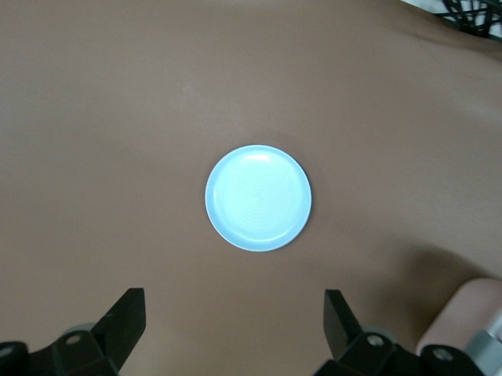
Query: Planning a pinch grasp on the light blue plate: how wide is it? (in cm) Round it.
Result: 19 cm
